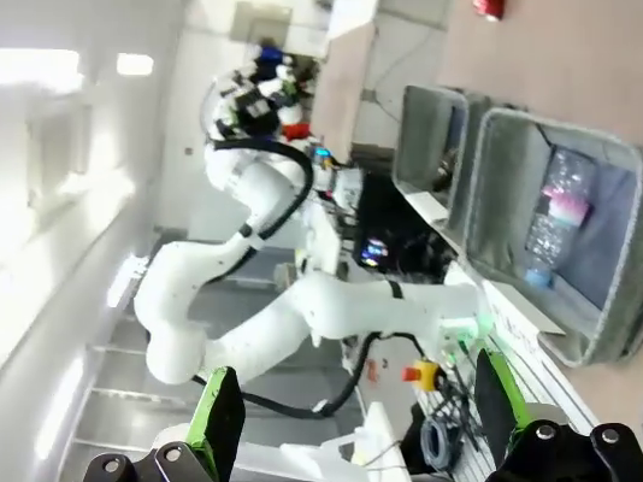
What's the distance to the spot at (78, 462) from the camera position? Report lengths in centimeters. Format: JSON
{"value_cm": 264.9}
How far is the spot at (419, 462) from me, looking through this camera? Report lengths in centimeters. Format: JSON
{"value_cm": 96.9}
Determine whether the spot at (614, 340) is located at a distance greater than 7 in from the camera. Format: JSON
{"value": true}
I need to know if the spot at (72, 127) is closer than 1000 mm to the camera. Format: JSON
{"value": false}
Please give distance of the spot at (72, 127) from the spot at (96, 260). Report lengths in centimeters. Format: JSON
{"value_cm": 130.9}
